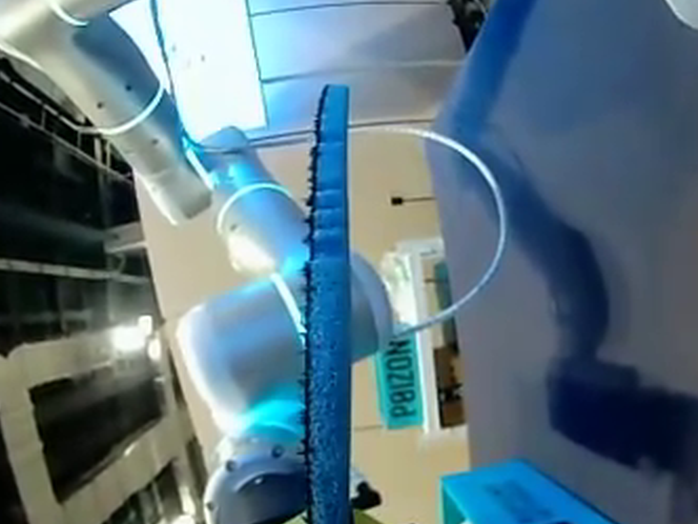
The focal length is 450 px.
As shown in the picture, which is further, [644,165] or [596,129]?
[596,129]

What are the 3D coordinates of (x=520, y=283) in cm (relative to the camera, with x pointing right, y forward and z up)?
(24.3, 59.9, -2.3)

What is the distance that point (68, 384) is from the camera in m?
4.555

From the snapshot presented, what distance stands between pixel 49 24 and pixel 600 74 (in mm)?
494

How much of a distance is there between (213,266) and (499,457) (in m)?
1.746

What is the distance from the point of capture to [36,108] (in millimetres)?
4561

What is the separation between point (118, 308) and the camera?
5840 mm

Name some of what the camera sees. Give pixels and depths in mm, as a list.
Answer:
- thin insole [326,457]: 75 mm

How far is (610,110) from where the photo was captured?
1.108 ft

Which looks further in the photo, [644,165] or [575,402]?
[575,402]

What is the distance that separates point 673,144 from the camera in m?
0.265

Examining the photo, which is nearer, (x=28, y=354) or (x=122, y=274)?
(x=28, y=354)

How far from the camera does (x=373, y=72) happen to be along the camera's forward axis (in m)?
2.153

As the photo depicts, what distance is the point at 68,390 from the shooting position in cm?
451.3

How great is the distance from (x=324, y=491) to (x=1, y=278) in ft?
17.325

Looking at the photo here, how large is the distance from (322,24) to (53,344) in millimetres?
4627

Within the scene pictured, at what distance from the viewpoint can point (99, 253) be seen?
5628 millimetres

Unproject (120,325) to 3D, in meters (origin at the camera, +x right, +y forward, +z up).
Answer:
(-3.324, 5.838, -0.816)
